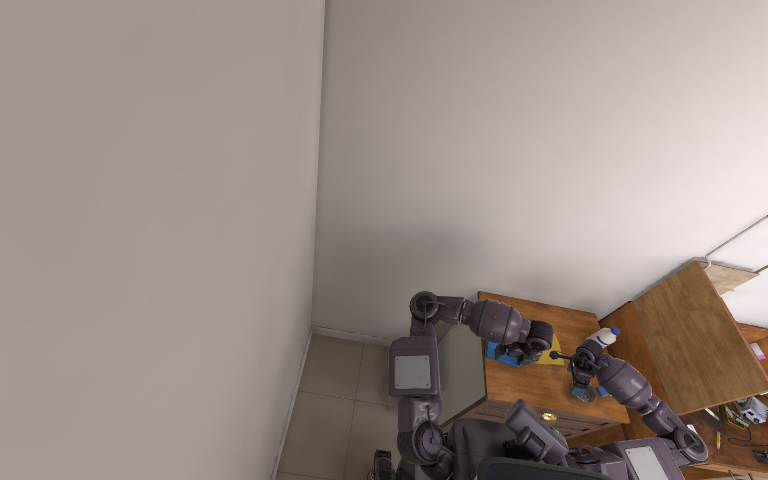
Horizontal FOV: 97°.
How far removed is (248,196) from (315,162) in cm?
60.8

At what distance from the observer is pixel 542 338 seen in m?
0.976

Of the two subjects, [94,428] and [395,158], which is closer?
[94,428]

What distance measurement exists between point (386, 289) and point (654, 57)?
1.342 m

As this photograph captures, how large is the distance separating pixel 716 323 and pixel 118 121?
1.712 m

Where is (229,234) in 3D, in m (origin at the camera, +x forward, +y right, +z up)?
(0.512, -0.231, 0.008)

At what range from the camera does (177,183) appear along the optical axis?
34.6cm

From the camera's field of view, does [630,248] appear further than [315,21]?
Yes

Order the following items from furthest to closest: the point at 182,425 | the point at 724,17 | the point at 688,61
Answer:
the point at 688,61 → the point at 724,17 → the point at 182,425

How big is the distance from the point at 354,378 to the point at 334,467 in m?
0.473

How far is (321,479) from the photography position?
179.3 cm

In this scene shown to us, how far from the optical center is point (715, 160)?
3.368 ft

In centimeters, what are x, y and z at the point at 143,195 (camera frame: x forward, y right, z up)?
(29.7, -20.8, 3.9)

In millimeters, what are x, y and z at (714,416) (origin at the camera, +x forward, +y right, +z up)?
(1591, 1533, -819)

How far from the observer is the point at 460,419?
957 mm

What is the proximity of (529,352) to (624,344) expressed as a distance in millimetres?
868

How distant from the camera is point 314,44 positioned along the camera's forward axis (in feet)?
2.623

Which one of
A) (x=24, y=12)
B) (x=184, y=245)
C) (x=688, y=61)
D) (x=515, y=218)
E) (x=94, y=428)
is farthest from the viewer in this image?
(x=515, y=218)

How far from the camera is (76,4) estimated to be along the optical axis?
0.202 meters

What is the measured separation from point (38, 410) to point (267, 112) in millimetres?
473

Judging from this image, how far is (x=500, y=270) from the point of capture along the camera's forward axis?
5.093ft

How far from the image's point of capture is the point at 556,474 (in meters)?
0.759

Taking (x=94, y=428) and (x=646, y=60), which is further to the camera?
(x=646, y=60)
